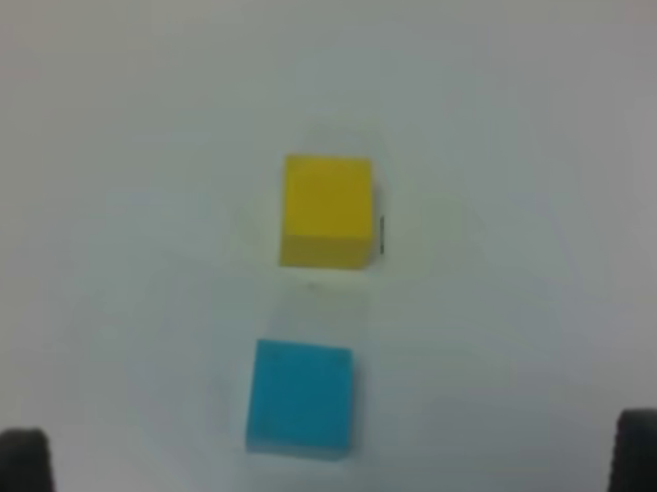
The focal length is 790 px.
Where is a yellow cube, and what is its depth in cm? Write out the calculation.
Position in the image: (329, 210)
Edge pixels: (327, 268), (333, 155)
Size in pixels = sqrt((333 - 327)^2 + (268 - 155)^2) = 113 px
True size ≈ 5.2 cm
Depth = focal length * true size / size in pixels = 790 * 5.2 / 113 = 36.4 cm
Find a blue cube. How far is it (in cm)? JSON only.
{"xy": [298, 396], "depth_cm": 30.5}
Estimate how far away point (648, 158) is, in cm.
39.8
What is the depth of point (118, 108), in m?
0.394
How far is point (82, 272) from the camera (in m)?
0.359
